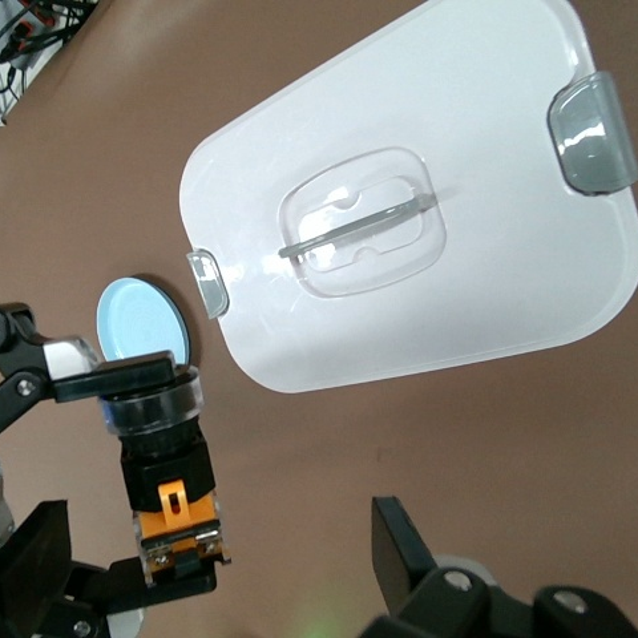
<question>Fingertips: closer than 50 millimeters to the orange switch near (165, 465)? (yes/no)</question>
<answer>Yes.</answer>
